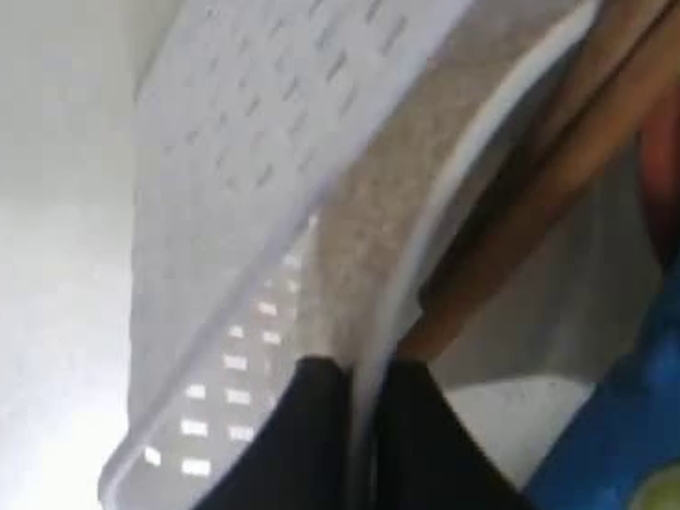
Operator: how far between pixel <6, 327> and pixel <56, 392>
I need it in mm. Roughly is fine.
Robot: roughly 32 mm
Operator: how far between pixel <45, 505> and pixel <139, 12>
I need it in mm. Roughly is fine.
Robot: roughly 184 mm
Operator: how far between pixel <47, 437> and pixel <32, 141>
I need it in mm. Roughly is fine.
Robot: roughly 112 mm
Operator: Guess how far pixel <6, 327> is from the lens. I need it in mm. Roughly is fine.
Robot: Estimated at 233 mm.
Operator: Please verify whether the lens is less than 100 mm from pixel <139, 12>. Yes or no?
Robot: no
Operator: Is pixel <287, 409> nearer to the point the photo was taken from than pixel <32, 141>? Yes or no?
Robot: yes
